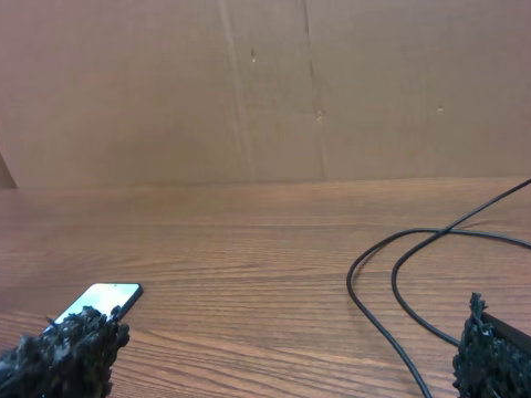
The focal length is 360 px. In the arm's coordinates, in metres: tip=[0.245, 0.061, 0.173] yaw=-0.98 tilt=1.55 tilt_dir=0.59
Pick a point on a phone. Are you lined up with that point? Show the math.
Phone: pixel (103, 296)
Going straight down, the gripper lands: below the picture
Gap right in the picture ≈ -0.254 m
Gap up in the picture ≈ 0.256 m
Picture right, in the arm's axes = (cos(yaw), sin(yaw)) = (cos(-0.98), sin(-0.98)) = (0.557, -0.830)
Picture up, in the arm's axes = (-sin(yaw), cos(yaw)) = (0.830, 0.557)
Move = gap right × picture right + gap up × picture up = -0.254 × (0.557, -0.830) + 0.256 × (0.830, 0.557) = (0.071, 0.353) m
New position = tip + move = (0.245, 0.061) + (0.071, 0.353) = (0.316, 0.414) m
Distance to move = √(0.071² + 0.353²) = 0.360 m
Lined up (within 0.02 m)? 0.360 ≥ 0.02, so no
